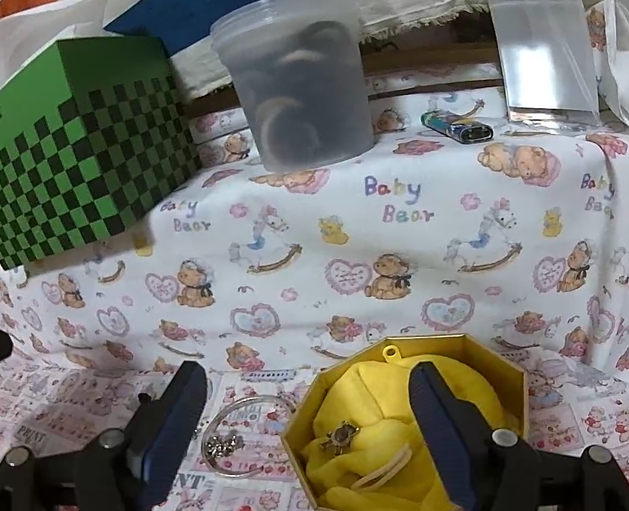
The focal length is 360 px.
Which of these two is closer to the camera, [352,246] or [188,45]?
[352,246]

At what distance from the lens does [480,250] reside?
0.187m

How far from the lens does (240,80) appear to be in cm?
19.4

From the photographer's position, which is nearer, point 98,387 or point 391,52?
point 98,387

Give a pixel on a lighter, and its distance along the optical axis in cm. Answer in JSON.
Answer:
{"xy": [457, 128], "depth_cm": 19.2}

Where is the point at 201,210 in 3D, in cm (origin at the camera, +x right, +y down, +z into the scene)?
(-6.9, -2.8, 20.9)

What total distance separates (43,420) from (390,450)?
0.317 metres

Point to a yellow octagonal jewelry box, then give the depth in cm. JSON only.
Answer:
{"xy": [509, 381], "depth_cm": 15.6}

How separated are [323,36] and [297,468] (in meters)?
0.222

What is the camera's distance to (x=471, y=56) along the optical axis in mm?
249

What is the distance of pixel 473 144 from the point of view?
18.3 cm

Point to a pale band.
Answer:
(384,468)

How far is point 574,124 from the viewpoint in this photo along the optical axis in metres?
0.179

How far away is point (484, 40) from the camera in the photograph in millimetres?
241

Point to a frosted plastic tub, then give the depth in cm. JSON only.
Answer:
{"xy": [305, 84], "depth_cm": 18.6}

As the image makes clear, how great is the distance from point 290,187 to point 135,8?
226mm

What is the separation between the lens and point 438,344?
19.9 cm

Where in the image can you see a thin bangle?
(247, 436)

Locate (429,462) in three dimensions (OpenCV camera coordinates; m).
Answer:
(0.058, 0.102, 0.149)

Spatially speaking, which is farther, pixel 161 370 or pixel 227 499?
pixel 161 370

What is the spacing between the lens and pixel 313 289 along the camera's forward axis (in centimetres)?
22.7

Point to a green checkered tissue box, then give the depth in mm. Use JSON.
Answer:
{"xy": [78, 154], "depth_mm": 174}

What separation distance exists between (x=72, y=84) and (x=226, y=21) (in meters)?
0.096
